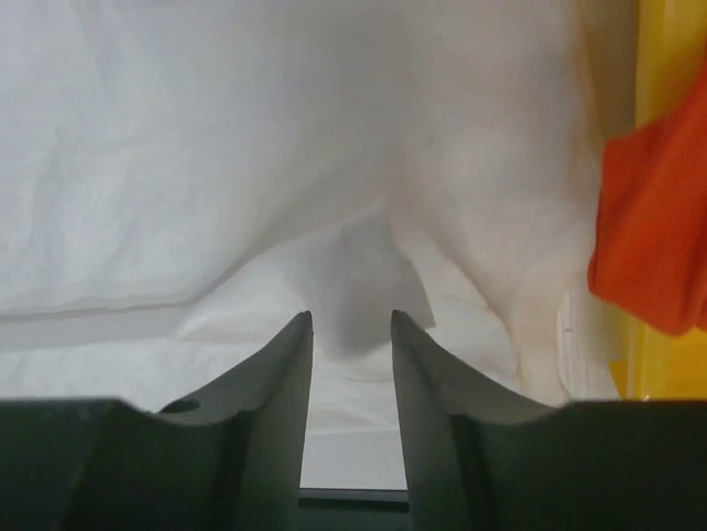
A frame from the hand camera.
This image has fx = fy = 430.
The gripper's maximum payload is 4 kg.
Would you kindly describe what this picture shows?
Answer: A dark two-fingered gripper is positioned over a wrinkled white cloth, with a bright orange-red cloth and a yellow object at the right edge.
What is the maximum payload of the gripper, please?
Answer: The gripper's maximum payload is 4 kg.
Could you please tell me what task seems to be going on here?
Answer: Handling or folding cloth
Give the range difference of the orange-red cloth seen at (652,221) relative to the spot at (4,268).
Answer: -0.177 m
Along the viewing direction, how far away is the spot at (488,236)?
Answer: 0.216 m
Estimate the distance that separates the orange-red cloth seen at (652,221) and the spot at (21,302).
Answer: 0.394 m
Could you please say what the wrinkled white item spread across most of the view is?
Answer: It looks like a piece of white fabric.
